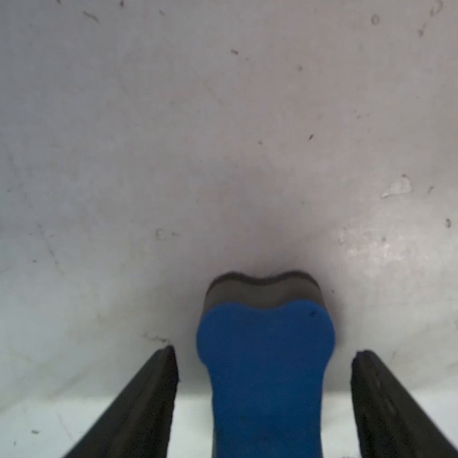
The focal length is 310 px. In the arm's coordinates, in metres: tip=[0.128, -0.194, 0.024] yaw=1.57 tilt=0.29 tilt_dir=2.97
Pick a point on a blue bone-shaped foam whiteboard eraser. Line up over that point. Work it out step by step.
Blue bone-shaped foam whiteboard eraser: at (266, 398)
Going straight down, the gripper lands at: (269, 367)
Offset right in the image ≈ -0.002 m
Offset up in the image ≈ -0.001 m
Image right, in the arm's axes = (cos(yaw), sin(yaw)) = (cos(1.57), sin(1.57)) = (0.001, 1.000)
Image up, in the arm's axes = (-sin(yaw), cos(yaw)) = (-1.000, 0.001)
Move = offset right × image right + offset up × image up = -0.002 × (0.001, 1.000) + (-0.001) × (-1.000, 0.001) = (0.001, -0.002) m
New position = tip + move = (0.128, -0.194) + (0.001, -0.002) = (0.129, -0.196) m
Distance to move = √(0.001² + (-0.002)²) = 0.002 m
Lined up before the move (within 0.02 m)? 0.002 < 0.02, so yes
